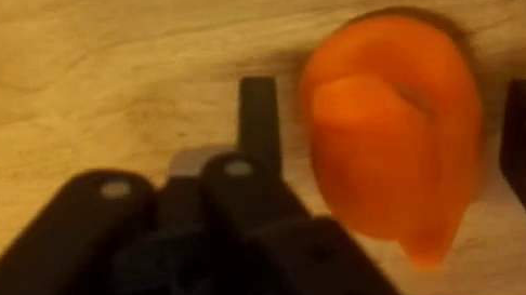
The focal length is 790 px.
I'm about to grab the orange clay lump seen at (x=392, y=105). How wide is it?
35 mm
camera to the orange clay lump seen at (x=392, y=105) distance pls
157 mm
